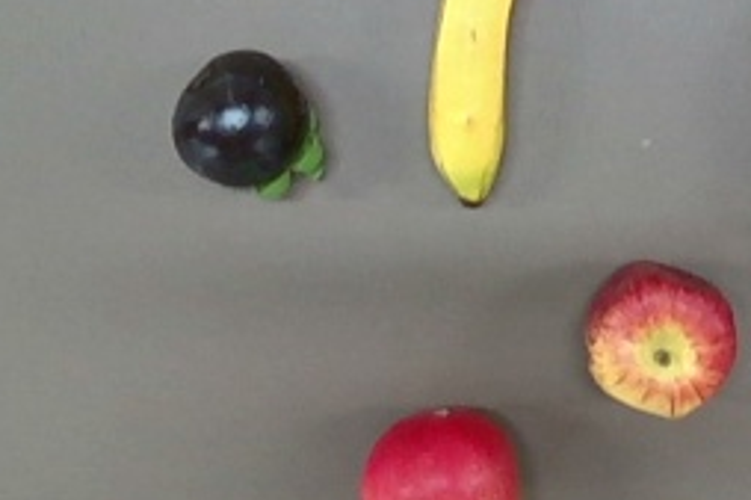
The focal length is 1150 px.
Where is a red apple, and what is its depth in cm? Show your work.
Location: (657, 326)
Edges: (590, 313), (731, 366)
Span in pixels = √((731 - 590)² + (366 - 313)²) = 151 px
Actual span ≈ 6.6 cm
Distance from the camera = focal length × actual span / span in pixels = 1150 × 6.6 / 151 = 50.3 cm
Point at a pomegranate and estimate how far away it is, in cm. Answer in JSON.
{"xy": [442, 489], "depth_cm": 52.0}
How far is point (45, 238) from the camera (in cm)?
57.0
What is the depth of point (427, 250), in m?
0.56
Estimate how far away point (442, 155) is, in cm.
52.4
